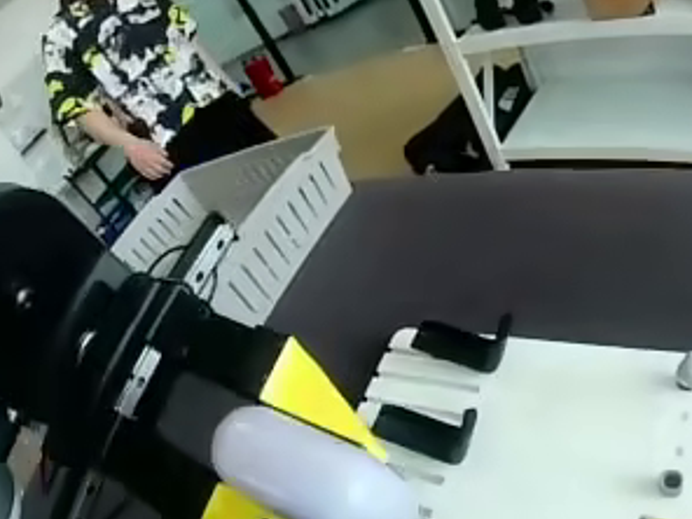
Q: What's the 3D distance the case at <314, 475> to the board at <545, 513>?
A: Estimated: 0.156 m.
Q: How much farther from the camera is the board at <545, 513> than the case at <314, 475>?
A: The board at <545, 513> is 0.093 m farther back.
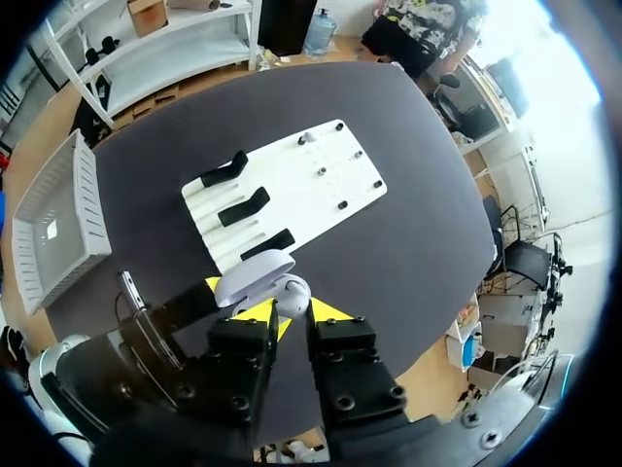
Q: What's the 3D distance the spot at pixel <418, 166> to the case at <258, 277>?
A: Estimated: 0.416 m.
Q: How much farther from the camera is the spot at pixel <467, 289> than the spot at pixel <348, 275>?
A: The spot at pixel <467, 289> is 0.061 m farther back.
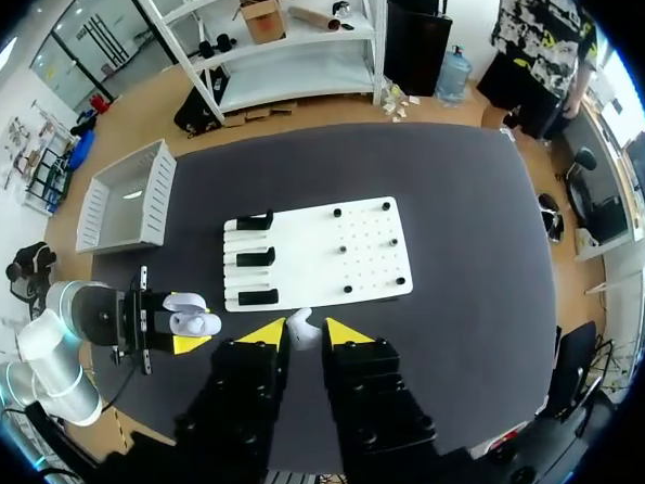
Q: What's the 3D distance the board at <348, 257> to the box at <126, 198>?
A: Estimated: 0.598 m.
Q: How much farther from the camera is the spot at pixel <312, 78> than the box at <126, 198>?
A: The spot at pixel <312, 78> is 0.833 m farther back.
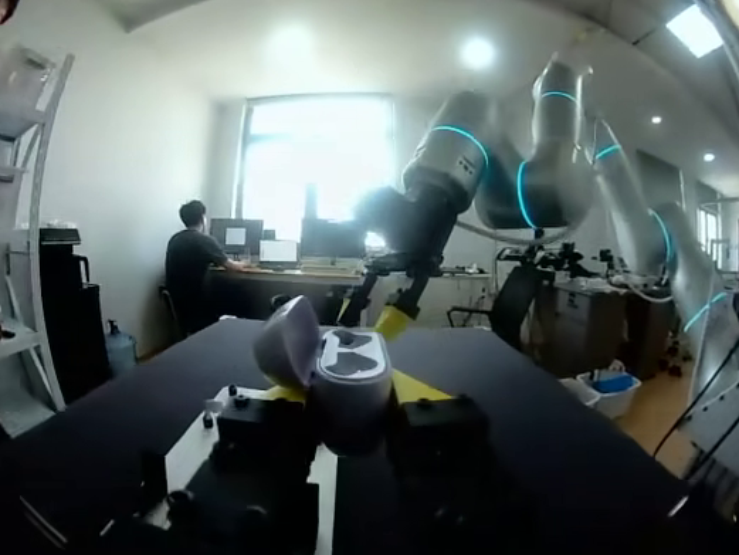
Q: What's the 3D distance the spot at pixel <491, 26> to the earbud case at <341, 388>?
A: Estimated: 2.392 m.
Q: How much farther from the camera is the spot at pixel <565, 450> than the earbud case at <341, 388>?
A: The spot at pixel <565, 450> is 0.138 m farther back.
